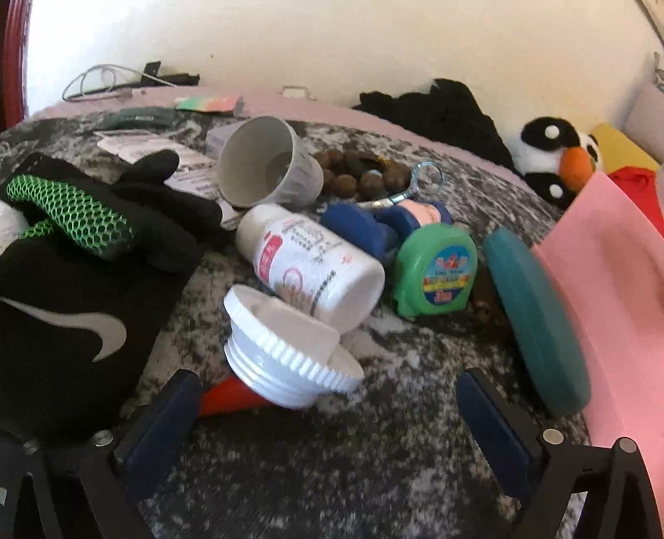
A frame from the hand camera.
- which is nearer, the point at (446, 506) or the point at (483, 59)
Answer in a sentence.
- Between the point at (483, 59) and the point at (446, 506), the nearer to the camera turns out to be the point at (446, 506).
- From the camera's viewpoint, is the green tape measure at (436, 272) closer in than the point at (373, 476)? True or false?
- False
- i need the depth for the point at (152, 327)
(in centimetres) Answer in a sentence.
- From the lens, the point at (152, 327) is about 9.7 centimetres away.
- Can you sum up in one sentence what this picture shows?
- My two dark gripper jaws are reaching over a cluttered collection of small items, including a white bottle, a white ribbed cap, a round green item and some black fabric.
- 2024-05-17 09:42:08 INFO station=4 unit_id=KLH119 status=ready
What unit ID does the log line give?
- KLH119
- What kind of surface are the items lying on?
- They are on a surface with a mottled black, grey and white pattern.
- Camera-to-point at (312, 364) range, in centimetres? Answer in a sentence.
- The estimated depth of the point at (312, 364) from the camera is 7.6 centimetres.
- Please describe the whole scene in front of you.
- I see a mottled dark surface scattered with small items, such as a white labelled bottle, a ribbed white cap, a translucent cup on its side, brown beads and a teal case. Black fabric with a white swoosh lies on the left, and something pink is on the right. A panda plush and a pale wall are in the background.
